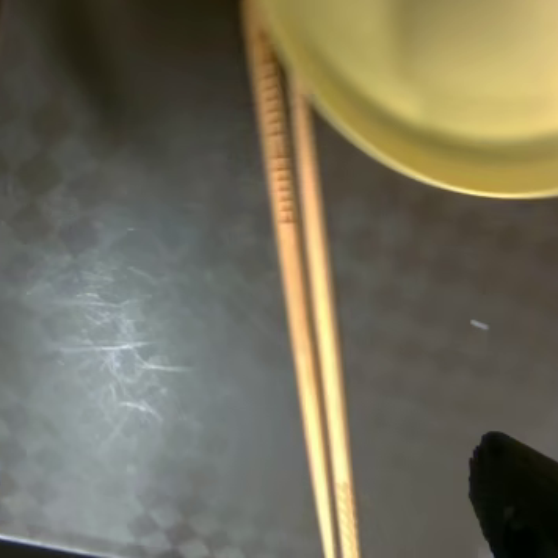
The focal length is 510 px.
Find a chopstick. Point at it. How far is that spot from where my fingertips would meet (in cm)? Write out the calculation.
Where the fingertips would meet: pixel (225, 456), depth ~ 9.5 cm
Chopstick: pixel (326, 447), depth ~ 21.9 cm
Forward = object depth - fingertip depth = 21.9 - 9.5 = 12.4 cm
Right of the fingertips ~ 4.2 cm
Down from the fingertips ~ 4.0 cm
Total distance = sqrt(forward**2 + right**2 + down**2) = sqrt(12.4**2 + 4.2**2 + 4.0**2) = 13.7 cm
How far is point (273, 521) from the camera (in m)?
0.233
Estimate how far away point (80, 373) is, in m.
0.200
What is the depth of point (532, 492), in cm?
7.7
